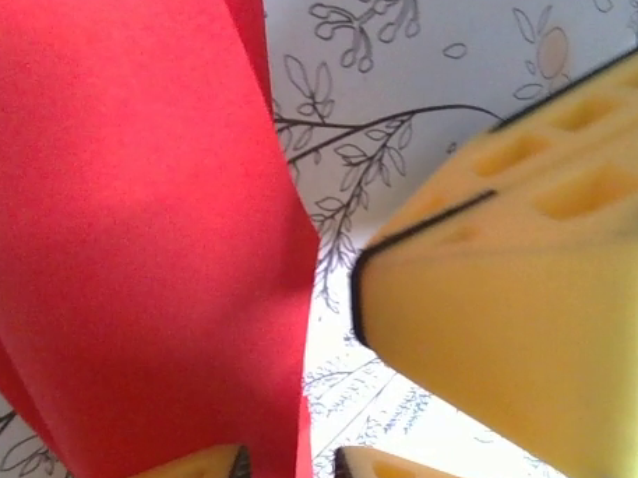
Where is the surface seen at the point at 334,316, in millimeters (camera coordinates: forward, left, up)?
(107, -3, -15)

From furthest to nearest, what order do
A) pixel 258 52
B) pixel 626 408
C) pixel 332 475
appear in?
1. pixel 332 475
2. pixel 258 52
3. pixel 626 408

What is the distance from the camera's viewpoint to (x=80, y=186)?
0.231ft

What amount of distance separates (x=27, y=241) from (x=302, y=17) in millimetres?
57

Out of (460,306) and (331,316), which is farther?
(331,316)

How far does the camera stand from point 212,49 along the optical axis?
3.09 inches

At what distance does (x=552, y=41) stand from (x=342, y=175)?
71mm

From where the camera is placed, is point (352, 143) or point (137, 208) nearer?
point (137, 208)

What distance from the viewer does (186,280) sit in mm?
80

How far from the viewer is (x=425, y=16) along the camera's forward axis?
0.11 m

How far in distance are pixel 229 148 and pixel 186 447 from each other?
48mm

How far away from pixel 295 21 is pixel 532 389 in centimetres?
6.8

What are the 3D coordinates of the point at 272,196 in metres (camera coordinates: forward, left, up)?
(0.086, 0.007, 0.007)

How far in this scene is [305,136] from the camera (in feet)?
0.32

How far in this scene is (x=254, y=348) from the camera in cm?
8.8

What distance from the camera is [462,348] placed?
6.7cm

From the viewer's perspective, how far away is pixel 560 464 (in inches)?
2.49

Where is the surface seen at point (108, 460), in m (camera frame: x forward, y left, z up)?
(0.079, 0.032, -0.034)

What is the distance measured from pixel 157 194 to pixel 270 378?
37 millimetres

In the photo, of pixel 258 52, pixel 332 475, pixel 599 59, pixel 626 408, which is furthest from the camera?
pixel 599 59

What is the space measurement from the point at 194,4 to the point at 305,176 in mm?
34

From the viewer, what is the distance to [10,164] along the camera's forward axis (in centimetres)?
6.6

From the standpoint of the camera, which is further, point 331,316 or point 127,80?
point 331,316
